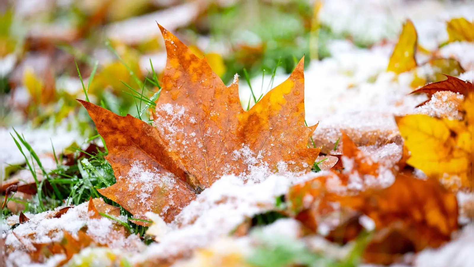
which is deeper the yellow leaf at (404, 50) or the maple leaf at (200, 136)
The yellow leaf
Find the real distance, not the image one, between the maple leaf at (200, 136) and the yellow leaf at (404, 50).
7.7 in
